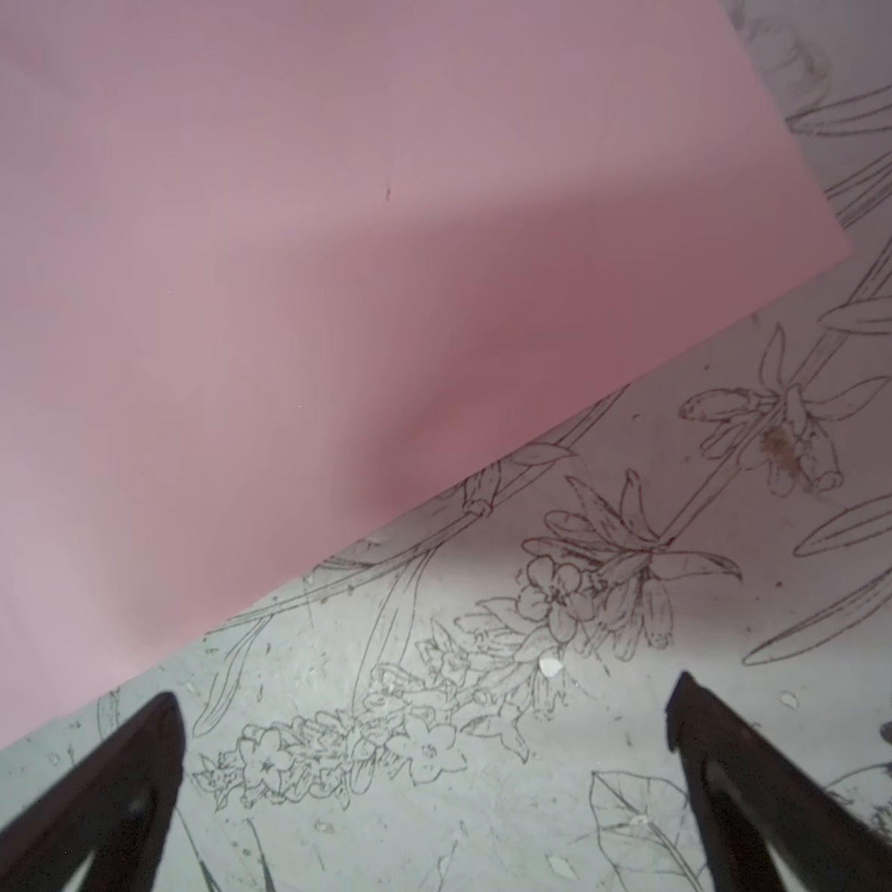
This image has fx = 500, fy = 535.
What is the paper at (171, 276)'s position relative to the fingertips, in the tool frame?
Answer:
0.072 m to the left; 0.060 m up; 0.088 m forward
How much left-right adjustment before the fingers are lined up with the leaf at (647, 834)?
Answer:
0.061 m to the right
Up or down relative to the camera picture to get the arm pointing at the leaf at (647, 834)?
Answer:
down
What's the camera's distance to the leaf at (647, 834)?
Answer:
0.137 m
